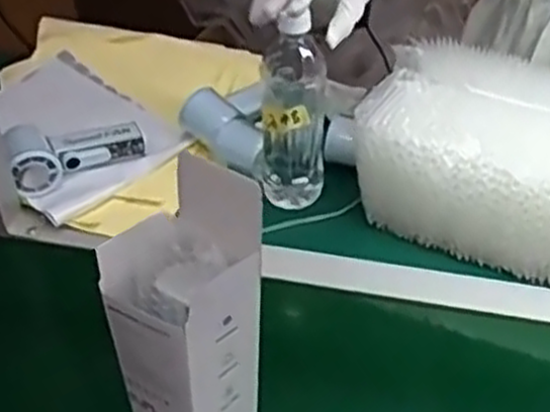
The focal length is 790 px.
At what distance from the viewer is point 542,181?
71.0 cm

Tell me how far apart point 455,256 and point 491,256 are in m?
0.04

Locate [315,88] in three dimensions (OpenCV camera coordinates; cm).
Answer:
(4.1, -11.6, 78.3)

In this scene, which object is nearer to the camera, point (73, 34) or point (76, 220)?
point (76, 220)

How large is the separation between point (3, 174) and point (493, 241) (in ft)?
1.65

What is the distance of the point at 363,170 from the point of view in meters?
0.80

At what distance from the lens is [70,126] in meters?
0.99

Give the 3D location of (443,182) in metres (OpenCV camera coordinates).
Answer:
(0.161, -0.023, 0.750)

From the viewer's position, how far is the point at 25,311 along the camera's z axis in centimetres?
85.1

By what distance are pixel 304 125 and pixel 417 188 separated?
0.417 ft

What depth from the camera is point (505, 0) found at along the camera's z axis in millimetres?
993

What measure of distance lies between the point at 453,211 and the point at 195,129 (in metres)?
0.33

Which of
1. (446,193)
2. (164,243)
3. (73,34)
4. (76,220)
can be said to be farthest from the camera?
(73,34)

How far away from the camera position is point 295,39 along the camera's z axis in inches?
29.11

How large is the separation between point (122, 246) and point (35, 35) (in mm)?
585

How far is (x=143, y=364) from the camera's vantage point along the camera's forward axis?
0.60 metres

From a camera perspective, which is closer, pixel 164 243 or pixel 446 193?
pixel 164 243

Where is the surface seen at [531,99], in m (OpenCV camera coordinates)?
(0.262, -0.109, 0.797)

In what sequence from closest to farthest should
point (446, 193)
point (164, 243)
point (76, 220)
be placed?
1. point (164, 243)
2. point (446, 193)
3. point (76, 220)

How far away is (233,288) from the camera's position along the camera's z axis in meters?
0.55

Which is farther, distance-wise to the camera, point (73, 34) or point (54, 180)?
point (73, 34)

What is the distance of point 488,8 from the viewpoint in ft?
3.36

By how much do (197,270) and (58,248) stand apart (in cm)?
30.8
